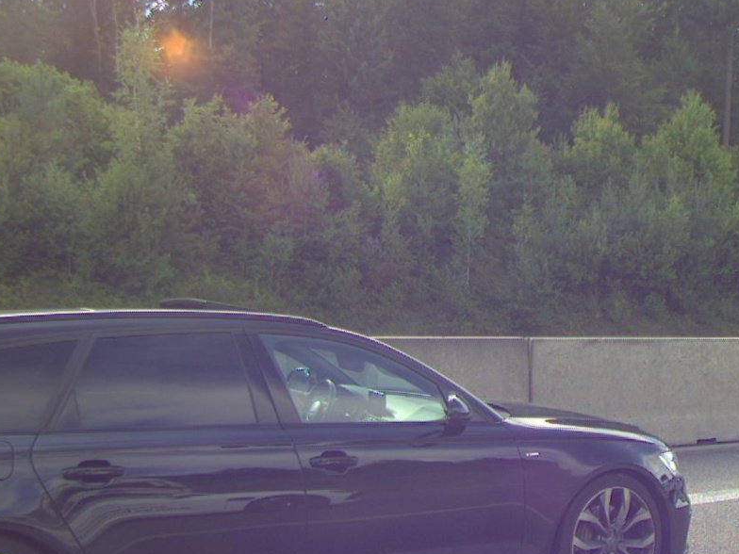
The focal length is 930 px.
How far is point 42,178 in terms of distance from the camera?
28.8 meters

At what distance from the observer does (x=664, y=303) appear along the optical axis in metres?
39.2

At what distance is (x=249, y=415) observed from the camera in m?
3.77

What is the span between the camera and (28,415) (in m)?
3.80

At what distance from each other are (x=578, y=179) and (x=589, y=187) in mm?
657

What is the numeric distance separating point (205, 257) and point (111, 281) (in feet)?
12.5

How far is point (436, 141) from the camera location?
3780 centimetres

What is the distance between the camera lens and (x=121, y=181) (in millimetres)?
29148

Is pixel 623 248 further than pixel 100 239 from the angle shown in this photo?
Yes

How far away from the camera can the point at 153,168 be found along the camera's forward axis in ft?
98.5

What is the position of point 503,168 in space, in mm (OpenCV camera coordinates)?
(6085, -4700, 41600)

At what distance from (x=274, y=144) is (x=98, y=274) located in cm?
882

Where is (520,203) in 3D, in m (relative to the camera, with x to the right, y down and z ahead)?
(6.38, -2.97, 38.81)

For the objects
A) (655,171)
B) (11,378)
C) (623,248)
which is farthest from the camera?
(655,171)

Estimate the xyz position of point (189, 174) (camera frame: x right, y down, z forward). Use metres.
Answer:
(-6.06, -3.33, 32.22)

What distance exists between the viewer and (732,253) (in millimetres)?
40941

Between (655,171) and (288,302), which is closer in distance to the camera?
(288,302)

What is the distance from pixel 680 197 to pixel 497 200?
8095 mm

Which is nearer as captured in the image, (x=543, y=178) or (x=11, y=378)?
(x=11, y=378)

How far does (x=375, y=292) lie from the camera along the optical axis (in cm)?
3329

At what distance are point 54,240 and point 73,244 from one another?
0.59m

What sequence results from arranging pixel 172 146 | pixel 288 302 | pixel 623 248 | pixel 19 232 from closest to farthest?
pixel 19 232, pixel 288 302, pixel 172 146, pixel 623 248

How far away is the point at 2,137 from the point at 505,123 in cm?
2152
